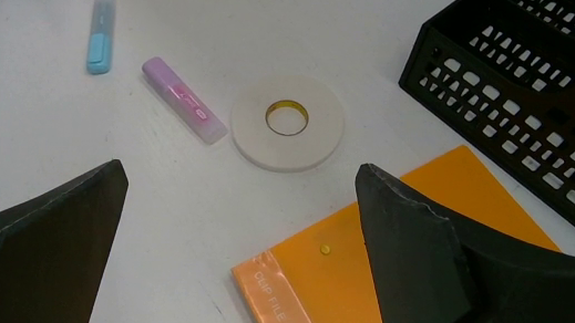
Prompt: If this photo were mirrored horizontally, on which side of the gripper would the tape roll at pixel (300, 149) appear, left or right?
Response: left

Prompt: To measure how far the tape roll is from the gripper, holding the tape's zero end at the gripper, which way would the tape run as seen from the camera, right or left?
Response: right

